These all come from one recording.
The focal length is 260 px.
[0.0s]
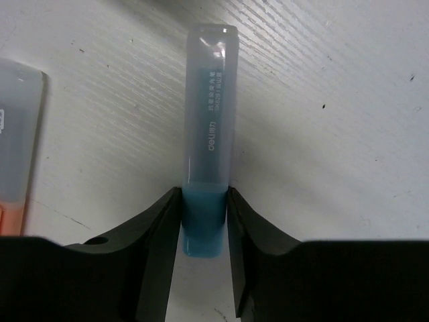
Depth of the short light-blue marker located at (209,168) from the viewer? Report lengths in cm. 13.2 cm
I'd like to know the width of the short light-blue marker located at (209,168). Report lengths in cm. 2.4 cm
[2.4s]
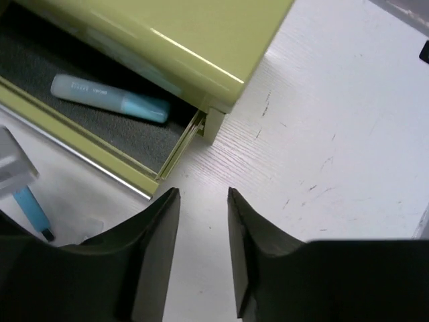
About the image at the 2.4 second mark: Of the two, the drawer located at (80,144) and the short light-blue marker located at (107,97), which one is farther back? the short light-blue marker
